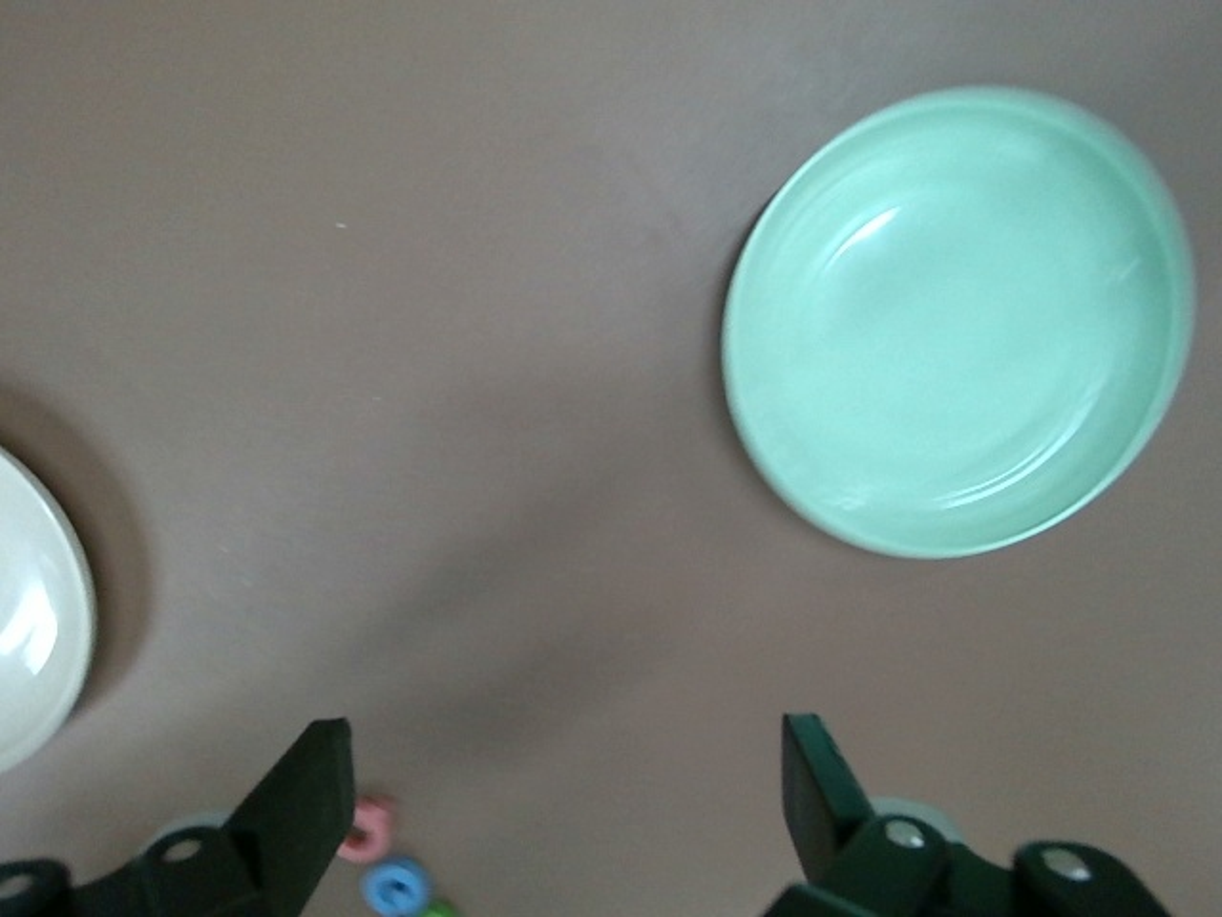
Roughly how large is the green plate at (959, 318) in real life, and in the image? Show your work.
Physical size ≈ 20.3 cm
Edge pixels: (782, 498), (1133, 147)
Size in pixels = sqrt((1133 - 782)^2 + (498 - 147)^2) = 496 px
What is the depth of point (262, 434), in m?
0.357
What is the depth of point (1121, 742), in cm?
38.0
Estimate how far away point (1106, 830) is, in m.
0.390
